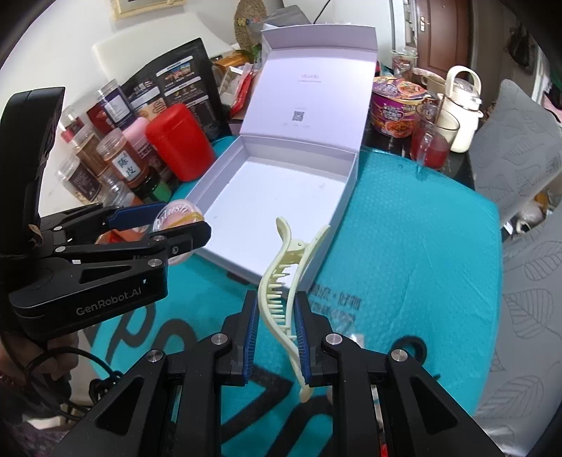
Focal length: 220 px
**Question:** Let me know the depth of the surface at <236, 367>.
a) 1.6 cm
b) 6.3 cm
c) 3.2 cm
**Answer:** b) 6.3 cm

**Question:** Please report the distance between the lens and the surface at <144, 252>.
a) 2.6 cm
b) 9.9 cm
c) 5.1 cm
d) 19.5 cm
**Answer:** b) 9.9 cm

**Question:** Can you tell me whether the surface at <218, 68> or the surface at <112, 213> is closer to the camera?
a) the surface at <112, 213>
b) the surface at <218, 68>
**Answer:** a) the surface at <112, 213>

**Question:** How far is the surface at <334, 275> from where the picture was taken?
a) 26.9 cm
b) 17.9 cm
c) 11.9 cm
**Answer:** a) 26.9 cm

